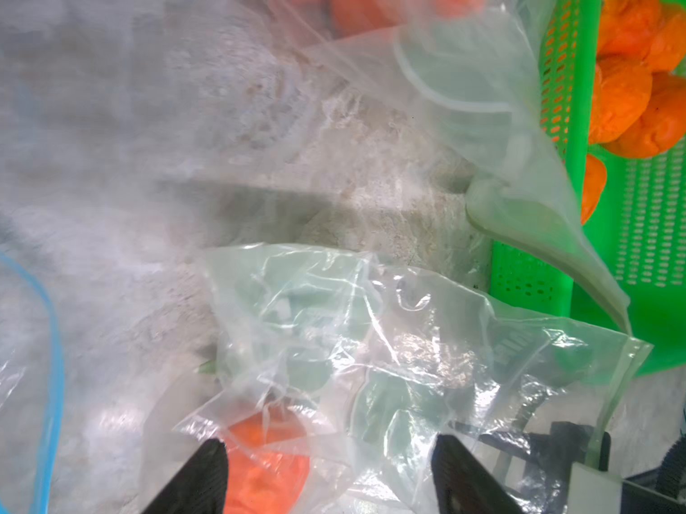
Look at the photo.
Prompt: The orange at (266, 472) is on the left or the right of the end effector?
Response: Left for the orange at (266, 472).

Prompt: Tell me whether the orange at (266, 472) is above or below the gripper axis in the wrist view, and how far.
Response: Should be 0.114 metres down.

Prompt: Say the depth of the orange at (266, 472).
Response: It's about 0.203 metres away.

